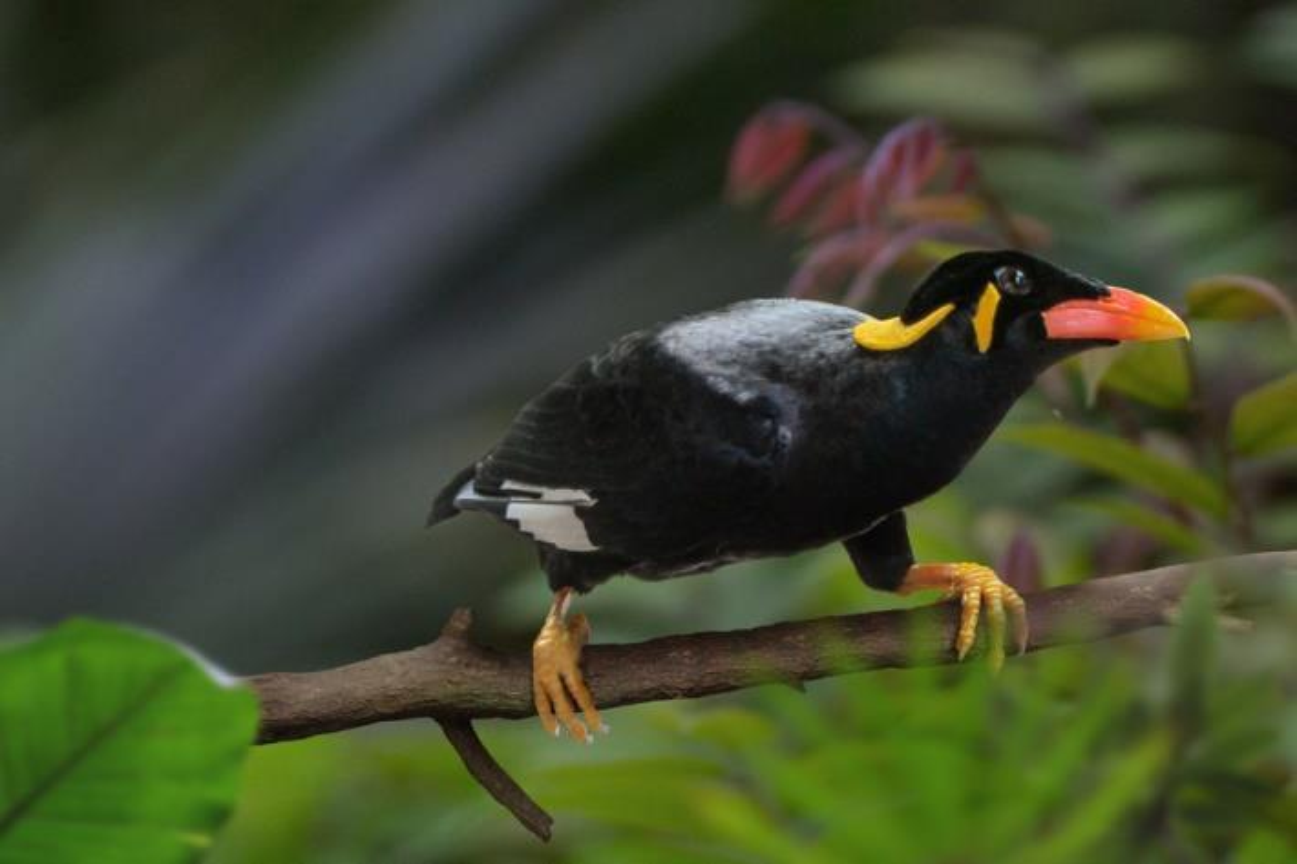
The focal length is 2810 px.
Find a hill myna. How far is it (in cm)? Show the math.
Location: (780, 442)
Edges: (430, 519), (1170, 311)
Size in pixels = √((1170 - 430)² + (519 - 311)²) = 769 px
Real size ≈ 25.0 cm
Depth = focal length × real size / size in pixels = 2810 × 25.0 / 769 = 91.4 cm
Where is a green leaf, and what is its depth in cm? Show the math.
Location: (1124, 463)
Edges: (1009, 428), (1226, 501)
Size in pixels = √((1226 - 1009)² + (501 - 428)²) = 229 px
Real size ≈ 8.3 cm
Depth = focal length × real size / size in pixels = 2810 × 8.3 / 229 = 101.8 cm
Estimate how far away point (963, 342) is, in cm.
86.3
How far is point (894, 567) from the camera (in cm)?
94.8
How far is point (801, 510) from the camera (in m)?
0.90
